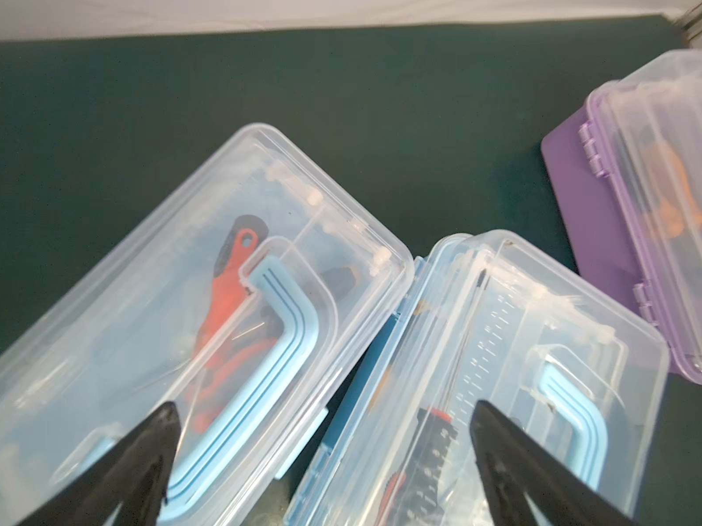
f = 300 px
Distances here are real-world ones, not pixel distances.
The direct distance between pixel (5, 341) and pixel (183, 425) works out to 177 mm.
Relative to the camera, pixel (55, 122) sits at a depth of 263 mm.
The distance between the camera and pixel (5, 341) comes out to 226 mm.
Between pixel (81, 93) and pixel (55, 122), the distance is 37 mm.
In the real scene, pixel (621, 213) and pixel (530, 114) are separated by 155 mm, point to point.
